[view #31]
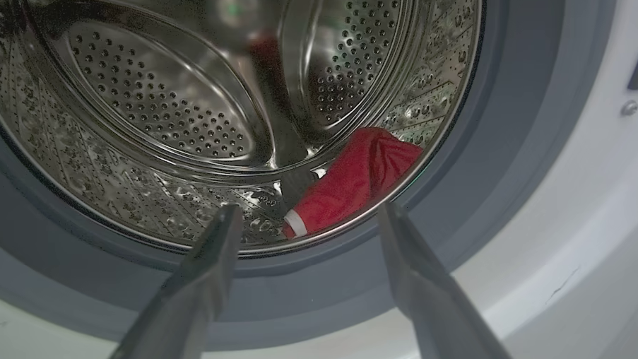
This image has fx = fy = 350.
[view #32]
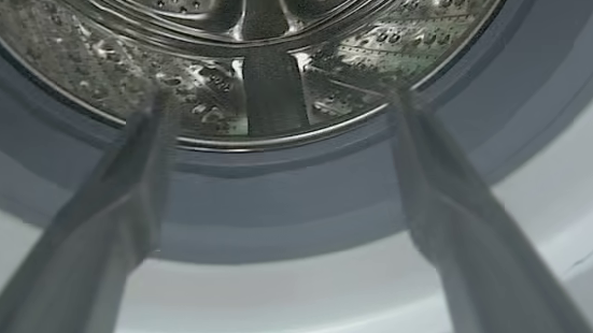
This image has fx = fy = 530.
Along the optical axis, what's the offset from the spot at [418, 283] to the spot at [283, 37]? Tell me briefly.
12.2 in behind.

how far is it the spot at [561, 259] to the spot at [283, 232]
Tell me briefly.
Around 6.3 in.

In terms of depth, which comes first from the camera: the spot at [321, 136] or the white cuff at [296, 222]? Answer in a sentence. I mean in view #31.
That's the white cuff at [296, 222].

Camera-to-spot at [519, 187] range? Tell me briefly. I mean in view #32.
Estimated at 11.5 in.

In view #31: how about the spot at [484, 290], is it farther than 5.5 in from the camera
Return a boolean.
True

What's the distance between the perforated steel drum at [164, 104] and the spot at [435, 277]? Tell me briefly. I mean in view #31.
Looks like 21.4 in.

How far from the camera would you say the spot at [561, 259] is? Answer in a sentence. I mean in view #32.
It's roughly 12.4 in from the lens.

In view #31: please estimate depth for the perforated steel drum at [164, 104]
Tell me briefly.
Estimated at 21.0 in.

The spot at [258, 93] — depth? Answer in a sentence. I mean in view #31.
The camera is 21.5 in from the spot at [258, 93].

